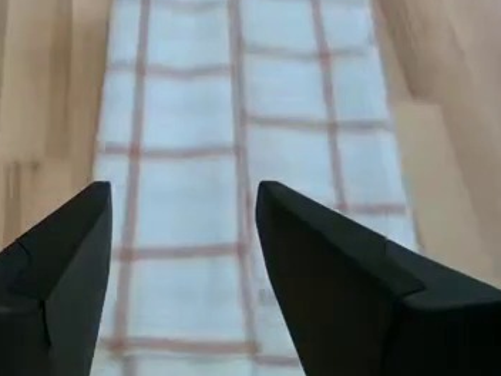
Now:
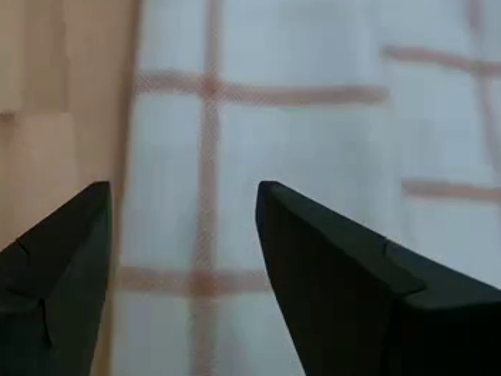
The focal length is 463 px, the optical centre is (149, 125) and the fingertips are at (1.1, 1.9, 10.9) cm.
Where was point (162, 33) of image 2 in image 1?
[110, 122]
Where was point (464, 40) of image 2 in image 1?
[321, 109]
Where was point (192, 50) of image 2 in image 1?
[125, 132]
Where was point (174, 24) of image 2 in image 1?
[116, 117]
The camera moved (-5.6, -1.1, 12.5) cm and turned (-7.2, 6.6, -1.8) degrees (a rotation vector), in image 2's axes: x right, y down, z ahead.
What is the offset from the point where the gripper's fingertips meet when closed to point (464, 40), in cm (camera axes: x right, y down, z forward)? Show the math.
In image 1: (321, 109)
Lens distortion: small
Corrected for the turn = (321, 109) rotated by (7.2, -6.6, 1.8) degrees = (265, 56)
Shift in x = 265 - 464 = -199 px
Pixels from centre = 265 - 149 = 116 px
Depth = (focal length × move right - pixels from centre × move ahead) / shift = (463 × (-5.6) - 116 × 12.5) / (-199) = (-2592.8 - 1450) / (-199) = -4042.8 / (-199) = 20.3 cm
Right of the camera ≈ 14.0 cm
Down from the camera ≈ -3.8 cm
From the fingertips = (right, down, depth) - fingertips = (14.0, -3.8, 20.3) - (1.1, 1.9, 10.9) = (12.9, -5.7, 9.4) cm
If I closed now, would that point be between the fingertips? no
